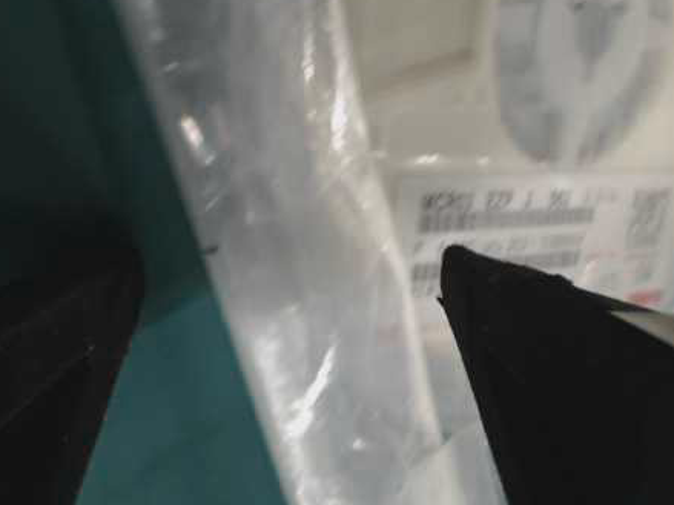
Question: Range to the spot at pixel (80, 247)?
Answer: 14.1 cm.

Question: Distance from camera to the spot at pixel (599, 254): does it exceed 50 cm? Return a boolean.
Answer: False

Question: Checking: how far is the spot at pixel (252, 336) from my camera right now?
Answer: 16.7 cm.

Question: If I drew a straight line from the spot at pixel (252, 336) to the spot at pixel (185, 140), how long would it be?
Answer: 3.8 cm.

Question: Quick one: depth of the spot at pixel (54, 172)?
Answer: 13.6 cm.

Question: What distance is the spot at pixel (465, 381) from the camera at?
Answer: 20.4 cm.

